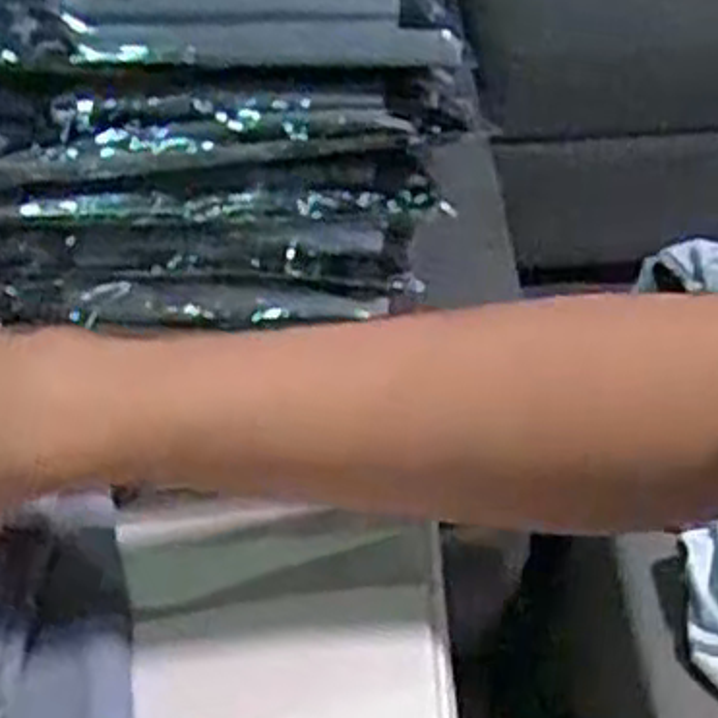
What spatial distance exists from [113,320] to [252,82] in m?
0.101

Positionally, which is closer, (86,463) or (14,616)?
(86,463)

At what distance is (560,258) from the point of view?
208.6 centimetres

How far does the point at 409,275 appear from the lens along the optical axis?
17.24 inches

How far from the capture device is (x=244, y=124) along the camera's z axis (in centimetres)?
41.8

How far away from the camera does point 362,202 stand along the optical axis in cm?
43.0

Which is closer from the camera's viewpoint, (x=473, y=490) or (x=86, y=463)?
(x=86, y=463)

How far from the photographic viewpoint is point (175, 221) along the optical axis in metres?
0.429

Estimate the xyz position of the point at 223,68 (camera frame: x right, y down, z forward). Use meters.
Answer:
(-0.044, -0.095, 0.413)

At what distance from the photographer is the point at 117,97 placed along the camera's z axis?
0.415 metres

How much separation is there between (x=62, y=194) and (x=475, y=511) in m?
0.174

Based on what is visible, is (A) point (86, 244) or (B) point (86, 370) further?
(A) point (86, 244)

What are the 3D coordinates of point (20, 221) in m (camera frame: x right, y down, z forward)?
(-0.115, -0.047, 0.428)

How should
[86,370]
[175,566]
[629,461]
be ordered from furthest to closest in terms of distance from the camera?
[175,566] → [629,461] → [86,370]

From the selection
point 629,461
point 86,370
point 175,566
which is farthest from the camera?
point 175,566

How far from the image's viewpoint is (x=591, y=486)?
0.402 meters

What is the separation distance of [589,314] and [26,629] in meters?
0.213

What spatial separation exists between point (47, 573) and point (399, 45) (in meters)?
0.215

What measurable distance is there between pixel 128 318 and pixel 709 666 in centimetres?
67.9

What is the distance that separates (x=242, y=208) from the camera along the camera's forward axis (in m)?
0.428

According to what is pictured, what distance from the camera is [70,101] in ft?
1.356

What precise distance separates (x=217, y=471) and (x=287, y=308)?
0.282 feet

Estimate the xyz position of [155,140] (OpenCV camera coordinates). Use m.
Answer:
(-0.068, -0.073, 0.419)
